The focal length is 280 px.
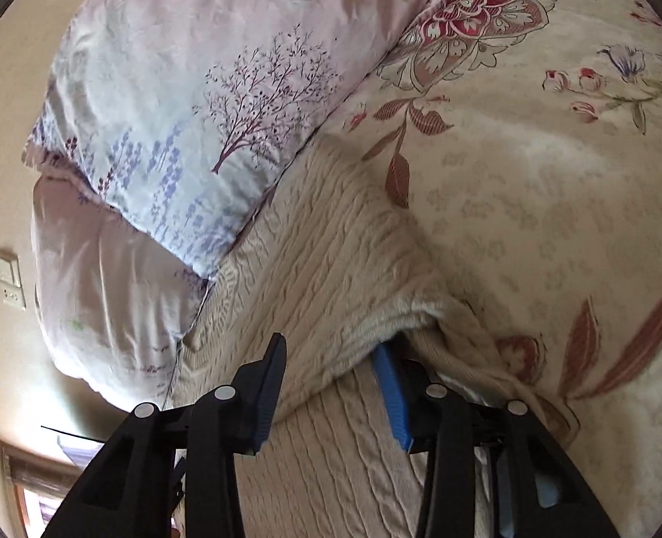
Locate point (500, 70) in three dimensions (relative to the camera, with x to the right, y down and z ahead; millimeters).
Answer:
(95, -111, 104)

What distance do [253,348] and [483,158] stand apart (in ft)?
0.666

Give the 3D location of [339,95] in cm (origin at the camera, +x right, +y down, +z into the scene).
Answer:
(0.7, -14.2, 19.6)

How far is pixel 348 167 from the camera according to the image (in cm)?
17.5

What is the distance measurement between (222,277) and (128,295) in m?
0.162

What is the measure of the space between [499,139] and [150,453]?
6.85 inches

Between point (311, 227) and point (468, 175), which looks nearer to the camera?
point (468, 175)

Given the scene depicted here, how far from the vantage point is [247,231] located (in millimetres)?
289

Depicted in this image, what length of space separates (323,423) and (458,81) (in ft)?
0.699

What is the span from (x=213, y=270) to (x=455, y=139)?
292mm

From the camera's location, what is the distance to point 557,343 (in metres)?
0.068

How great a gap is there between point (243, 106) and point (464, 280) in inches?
7.83

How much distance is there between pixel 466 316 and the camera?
95mm

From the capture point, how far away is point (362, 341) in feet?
0.418

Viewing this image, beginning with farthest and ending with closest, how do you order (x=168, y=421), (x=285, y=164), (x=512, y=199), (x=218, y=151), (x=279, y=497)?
1. (x=285, y=164)
2. (x=218, y=151)
3. (x=279, y=497)
4. (x=512, y=199)
5. (x=168, y=421)

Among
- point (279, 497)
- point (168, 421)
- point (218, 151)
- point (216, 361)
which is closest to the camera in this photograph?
point (168, 421)

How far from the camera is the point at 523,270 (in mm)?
85

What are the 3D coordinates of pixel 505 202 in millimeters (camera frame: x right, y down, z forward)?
(72, -27, 96)

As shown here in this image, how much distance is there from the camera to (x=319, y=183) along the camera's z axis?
191 mm

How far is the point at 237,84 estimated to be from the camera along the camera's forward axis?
17.3 cm

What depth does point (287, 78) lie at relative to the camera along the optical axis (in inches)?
6.81

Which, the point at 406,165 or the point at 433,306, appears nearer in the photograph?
the point at 433,306

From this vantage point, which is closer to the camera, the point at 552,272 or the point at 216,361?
the point at 552,272
